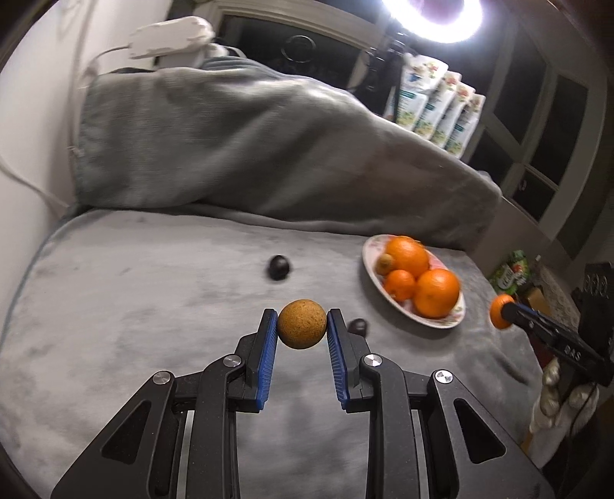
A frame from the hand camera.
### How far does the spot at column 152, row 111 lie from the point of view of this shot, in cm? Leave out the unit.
20.5

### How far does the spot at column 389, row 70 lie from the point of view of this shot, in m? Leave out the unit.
0.310

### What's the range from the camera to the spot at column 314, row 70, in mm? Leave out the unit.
1220

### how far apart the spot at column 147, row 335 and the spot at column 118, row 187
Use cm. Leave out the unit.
21.7

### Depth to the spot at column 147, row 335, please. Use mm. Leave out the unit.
166

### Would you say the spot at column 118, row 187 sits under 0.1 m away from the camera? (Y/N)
N

